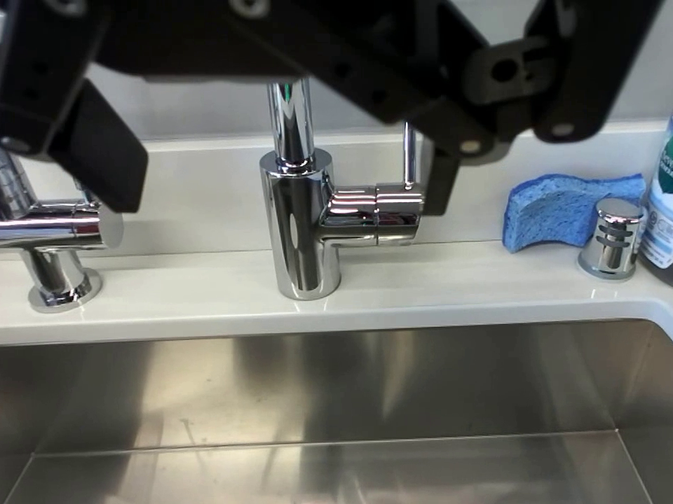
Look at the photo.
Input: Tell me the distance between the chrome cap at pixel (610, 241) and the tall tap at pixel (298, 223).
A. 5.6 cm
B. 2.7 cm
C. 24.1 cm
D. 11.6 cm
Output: C
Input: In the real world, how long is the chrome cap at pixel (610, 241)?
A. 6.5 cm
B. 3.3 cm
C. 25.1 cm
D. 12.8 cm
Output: A
